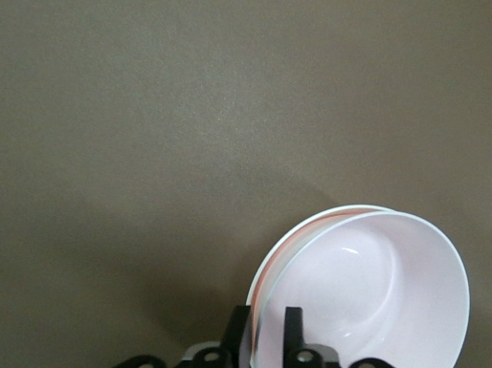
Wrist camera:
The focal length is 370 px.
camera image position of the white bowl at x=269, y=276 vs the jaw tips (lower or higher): higher
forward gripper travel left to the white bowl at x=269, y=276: 0.013 meters
